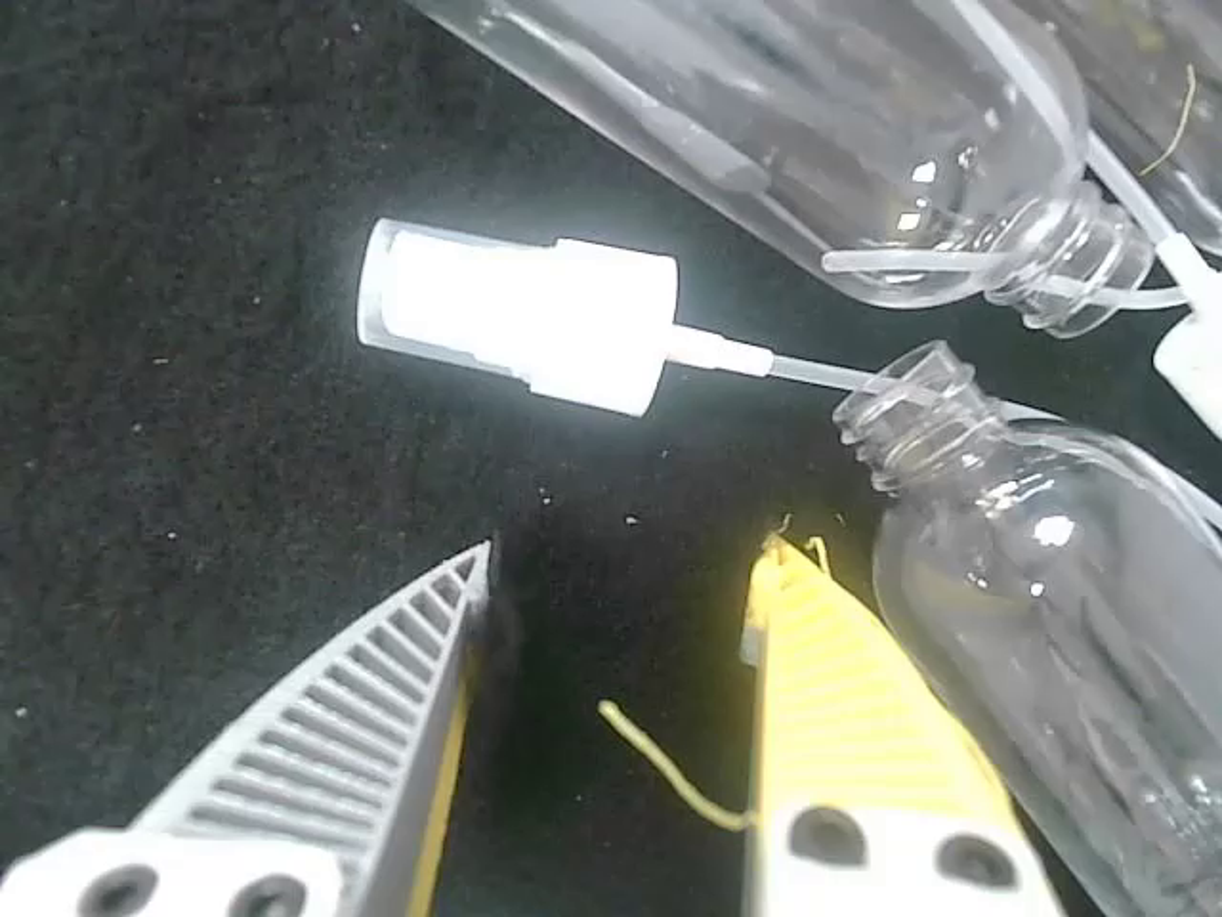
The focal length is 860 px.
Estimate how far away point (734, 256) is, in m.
0.152
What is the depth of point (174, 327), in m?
0.146
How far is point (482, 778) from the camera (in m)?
0.148
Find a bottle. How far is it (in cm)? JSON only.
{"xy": [909, 134], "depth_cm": 12.8}
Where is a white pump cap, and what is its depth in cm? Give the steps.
Location: (569, 316)
Opposite edges: (362, 283), (668, 339)
Size in the image = sqrt((668 - 362)**2 + (339 - 283)**2) = 311 px
Real size ~ 5.0 cm
Distance = focal length * real size / size in the image = 860 * 5.0 / 311 = 13.8 cm
